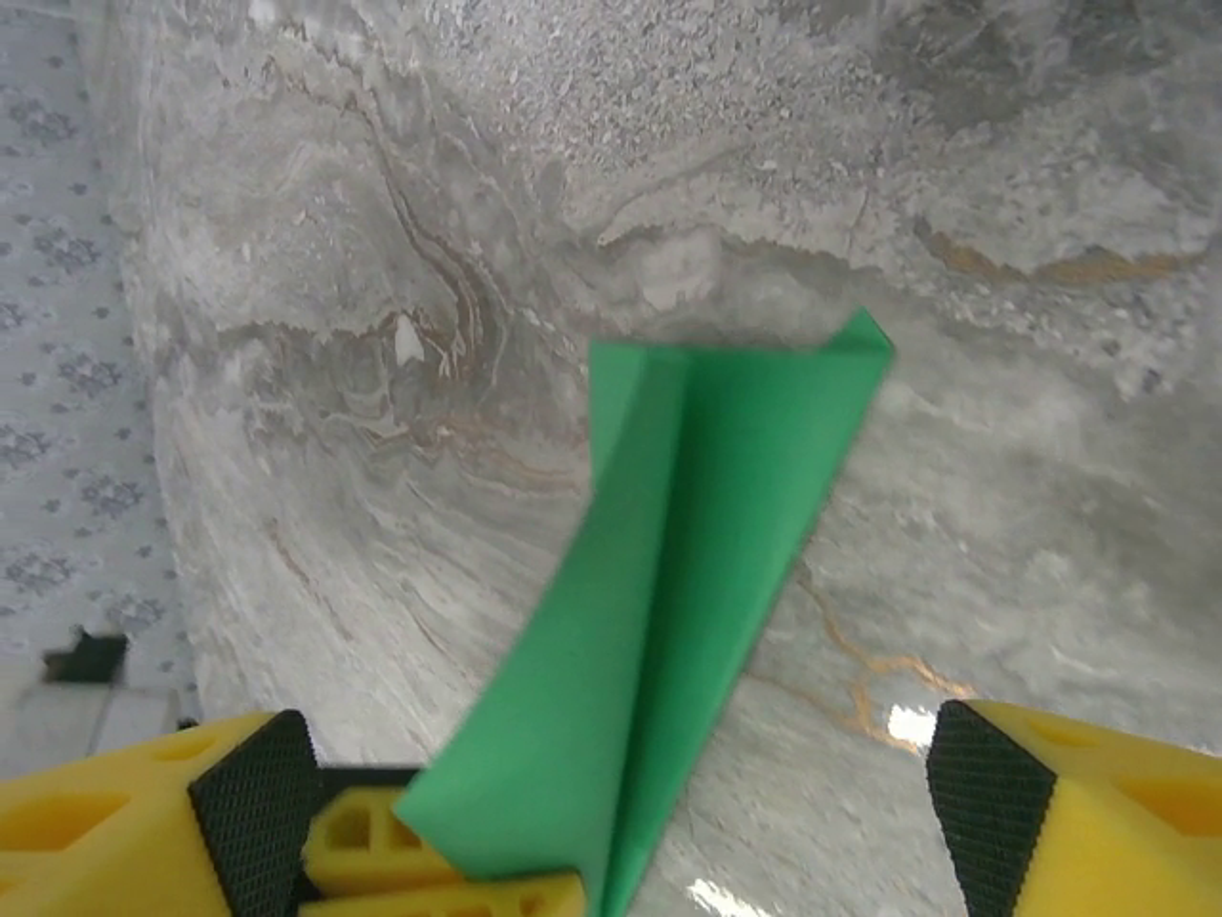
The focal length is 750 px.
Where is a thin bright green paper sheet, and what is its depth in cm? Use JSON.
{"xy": [718, 447], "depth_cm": 15.9}
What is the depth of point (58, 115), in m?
0.674
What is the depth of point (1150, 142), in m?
0.098
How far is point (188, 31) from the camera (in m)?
0.403
